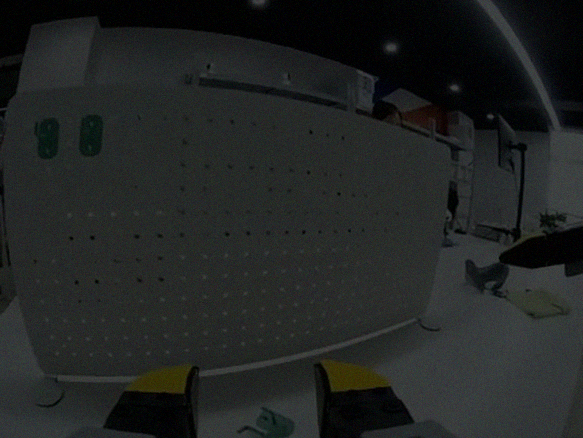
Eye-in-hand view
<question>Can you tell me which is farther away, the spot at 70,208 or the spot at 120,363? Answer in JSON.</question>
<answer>{"result": "spot at 120,363"}</answer>
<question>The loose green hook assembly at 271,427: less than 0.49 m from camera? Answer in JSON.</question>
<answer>{"result": true}</answer>
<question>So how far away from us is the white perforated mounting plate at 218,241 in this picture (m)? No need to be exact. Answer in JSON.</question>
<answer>{"result_m": 0.31}</answer>
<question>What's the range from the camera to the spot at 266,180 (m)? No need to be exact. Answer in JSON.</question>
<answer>{"result_m": 0.33}</answer>
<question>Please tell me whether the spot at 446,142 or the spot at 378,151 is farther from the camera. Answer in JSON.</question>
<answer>{"result": "spot at 446,142"}</answer>
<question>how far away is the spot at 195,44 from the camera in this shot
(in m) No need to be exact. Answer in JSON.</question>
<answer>{"result_m": 2.36}</answer>
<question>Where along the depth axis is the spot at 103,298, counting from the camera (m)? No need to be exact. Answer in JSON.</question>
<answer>{"result_m": 0.26}</answer>
